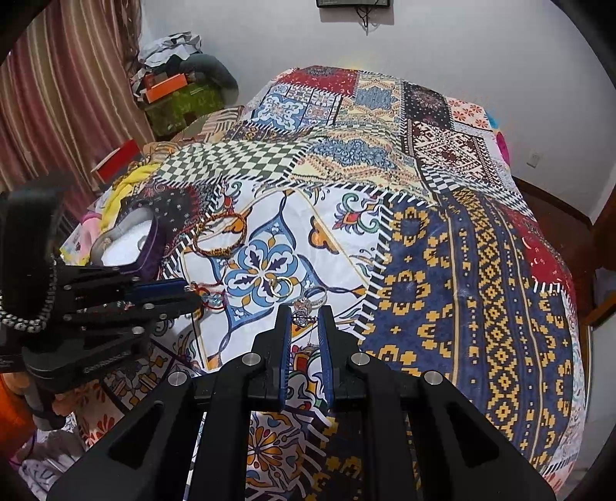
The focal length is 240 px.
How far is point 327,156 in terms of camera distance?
29.7 cm

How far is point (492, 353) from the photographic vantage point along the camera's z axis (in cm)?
9.5

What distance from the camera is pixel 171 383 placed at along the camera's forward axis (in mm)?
61

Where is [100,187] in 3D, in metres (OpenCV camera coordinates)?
(-1.060, -0.358, 0.893)

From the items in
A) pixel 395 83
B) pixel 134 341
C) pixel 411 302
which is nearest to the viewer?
pixel 134 341

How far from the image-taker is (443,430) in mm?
42

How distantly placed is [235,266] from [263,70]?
165.3cm

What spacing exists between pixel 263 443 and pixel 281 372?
0.081 metres

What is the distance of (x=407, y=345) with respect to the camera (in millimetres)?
125

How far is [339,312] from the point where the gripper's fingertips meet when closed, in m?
0.057

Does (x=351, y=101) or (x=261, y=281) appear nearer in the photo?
(x=261, y=281)

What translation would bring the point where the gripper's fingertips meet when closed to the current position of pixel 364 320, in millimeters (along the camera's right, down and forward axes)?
(45, 10, 31)

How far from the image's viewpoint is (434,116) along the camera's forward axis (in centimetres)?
48.8

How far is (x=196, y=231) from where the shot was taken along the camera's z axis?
0.252m

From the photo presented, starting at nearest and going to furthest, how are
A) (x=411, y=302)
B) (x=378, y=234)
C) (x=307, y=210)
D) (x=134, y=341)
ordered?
(x=134, y=341), (x=411, y=302), (x=378, y=234), (x=307, y=210)

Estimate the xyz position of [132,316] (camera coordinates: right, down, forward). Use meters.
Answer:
(-0.107, 0.040, 0.121)

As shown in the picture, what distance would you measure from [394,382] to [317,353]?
0.094 metres

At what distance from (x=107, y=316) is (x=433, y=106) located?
0.778 meters

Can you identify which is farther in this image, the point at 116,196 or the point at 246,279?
the point at 116,196

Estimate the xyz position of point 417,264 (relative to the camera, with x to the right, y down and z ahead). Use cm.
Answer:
(9.5, 0.7, 17.5)

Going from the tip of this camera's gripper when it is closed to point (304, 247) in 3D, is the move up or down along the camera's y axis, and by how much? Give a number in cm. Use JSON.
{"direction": "up", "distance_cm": 4.3}

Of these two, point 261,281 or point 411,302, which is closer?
point 411,302

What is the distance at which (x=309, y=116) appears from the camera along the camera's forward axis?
0.545 meters

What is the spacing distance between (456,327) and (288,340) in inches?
4.06

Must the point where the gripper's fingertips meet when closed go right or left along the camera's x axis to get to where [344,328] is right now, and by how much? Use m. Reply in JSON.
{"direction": "right", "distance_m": 0.030}

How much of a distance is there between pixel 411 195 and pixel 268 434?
24.1cm

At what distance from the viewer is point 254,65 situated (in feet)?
4.069
